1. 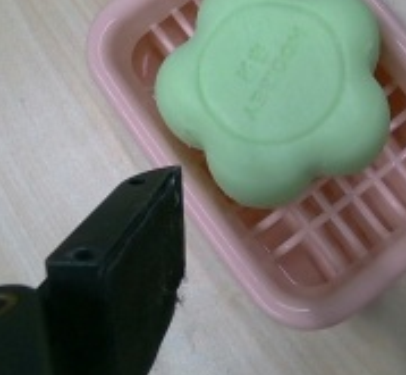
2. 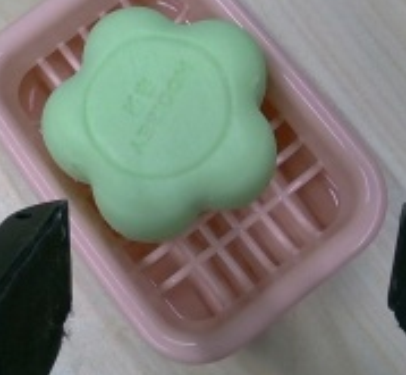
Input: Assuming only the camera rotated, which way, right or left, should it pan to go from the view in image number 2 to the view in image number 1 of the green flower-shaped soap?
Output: left
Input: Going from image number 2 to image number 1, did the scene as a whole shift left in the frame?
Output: no
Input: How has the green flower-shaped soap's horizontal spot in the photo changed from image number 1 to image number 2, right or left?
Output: left
